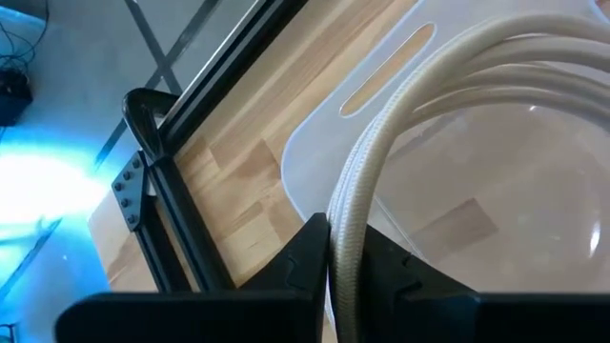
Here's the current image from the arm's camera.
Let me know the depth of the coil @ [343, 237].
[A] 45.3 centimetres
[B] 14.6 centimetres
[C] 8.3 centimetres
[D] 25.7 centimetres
[C]
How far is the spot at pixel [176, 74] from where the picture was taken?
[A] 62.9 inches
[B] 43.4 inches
[A]
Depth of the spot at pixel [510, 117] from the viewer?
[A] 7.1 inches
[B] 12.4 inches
[A]
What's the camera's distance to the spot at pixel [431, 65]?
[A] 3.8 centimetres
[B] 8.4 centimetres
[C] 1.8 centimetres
[B]
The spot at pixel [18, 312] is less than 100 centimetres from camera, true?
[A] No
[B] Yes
[A]
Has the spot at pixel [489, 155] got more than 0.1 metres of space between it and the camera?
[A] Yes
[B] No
[A]
